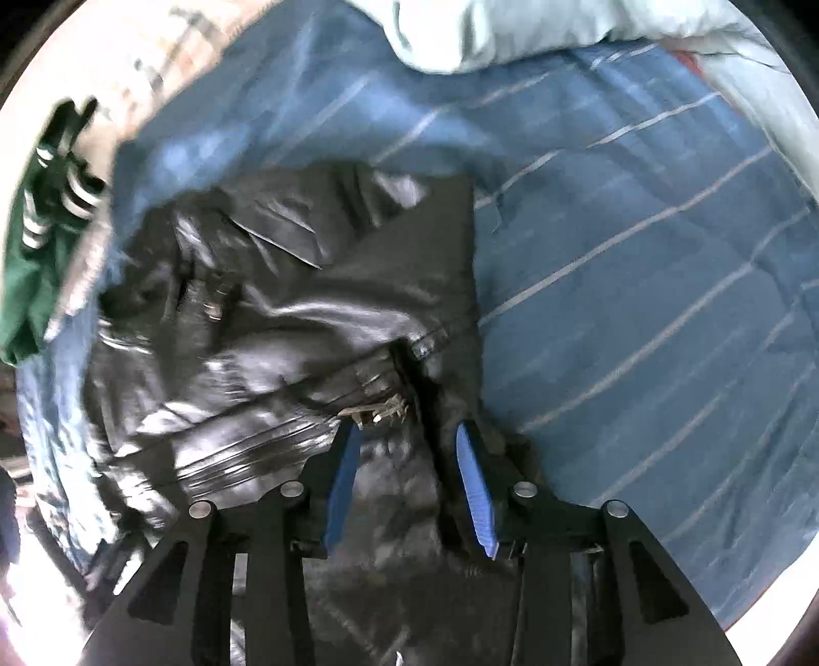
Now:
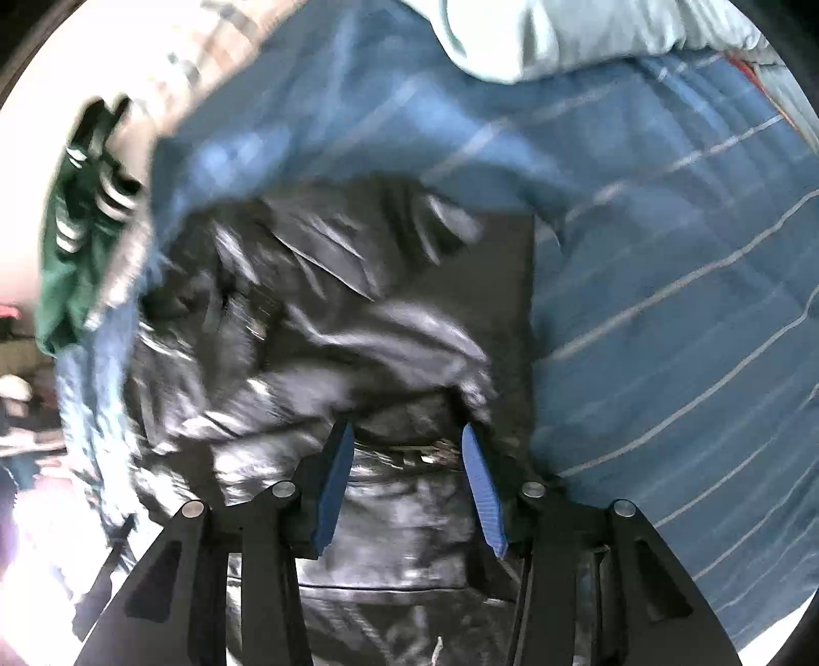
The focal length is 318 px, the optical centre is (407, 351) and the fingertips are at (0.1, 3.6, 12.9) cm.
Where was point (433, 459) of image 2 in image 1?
[384, 417]
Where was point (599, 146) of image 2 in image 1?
[533, 124]
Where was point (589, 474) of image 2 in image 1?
[546, 426]
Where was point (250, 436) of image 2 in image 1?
[208, 422]
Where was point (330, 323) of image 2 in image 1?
[283, 296]
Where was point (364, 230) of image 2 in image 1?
[316, 206]
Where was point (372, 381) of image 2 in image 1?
[322, 347]
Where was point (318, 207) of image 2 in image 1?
[274, 189]
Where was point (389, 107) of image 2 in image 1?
[342, 100]
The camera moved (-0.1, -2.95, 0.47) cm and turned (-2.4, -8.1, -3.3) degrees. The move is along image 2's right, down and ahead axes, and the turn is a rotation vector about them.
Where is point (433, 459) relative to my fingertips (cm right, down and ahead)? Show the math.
In image 1: (384, 417)
Lens distortion: too large to triangulate
Depth: about 15.1 cm
Right of the camera: about 1.3 cm
Down from the camera: about 5.4 cm
Offset = (right, down, depth) - fingertips = (1.3, 5.4, 15.1) - (0.1, 3.6, 12.9) = (1.2, 1.8, 2.2) cm
Would closing now pinch that exact spot? no
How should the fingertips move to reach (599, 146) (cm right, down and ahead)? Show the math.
In image 1: (533, 124)
Lens distortion: too large to triangulate
Depth: about 13.8 cm
Right of the camera: about 11.8 cm
Down from the camera: about -12.6 cm
Offset = (right, down, depth) - fingertips = (11.8, -12.6, 13.8) - (0.1, 3.6, 12.9) = (11.7, -16.2, 0.9) cm
Would closing now pinch that exact spot? no
